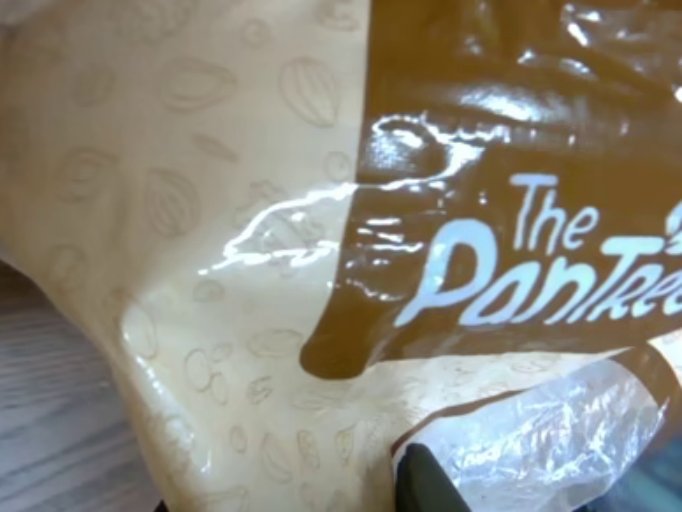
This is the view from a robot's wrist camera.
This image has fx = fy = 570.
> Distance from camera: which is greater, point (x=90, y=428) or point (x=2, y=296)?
point (x=90, y=428)
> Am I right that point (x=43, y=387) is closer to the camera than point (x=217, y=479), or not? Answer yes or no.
No.
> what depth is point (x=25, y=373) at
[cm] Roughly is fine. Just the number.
20
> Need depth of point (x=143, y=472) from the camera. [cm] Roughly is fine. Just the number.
25
